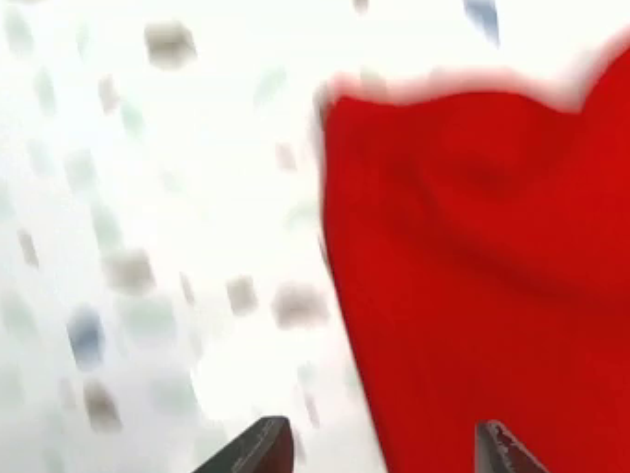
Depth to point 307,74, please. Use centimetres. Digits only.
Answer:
29.2
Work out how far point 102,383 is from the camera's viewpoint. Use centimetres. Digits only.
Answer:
27.9
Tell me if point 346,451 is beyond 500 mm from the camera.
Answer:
Nope.
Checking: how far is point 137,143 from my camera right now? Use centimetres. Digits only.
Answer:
29.2
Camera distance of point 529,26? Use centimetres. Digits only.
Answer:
29.0
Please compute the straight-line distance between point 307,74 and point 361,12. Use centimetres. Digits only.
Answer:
3.3
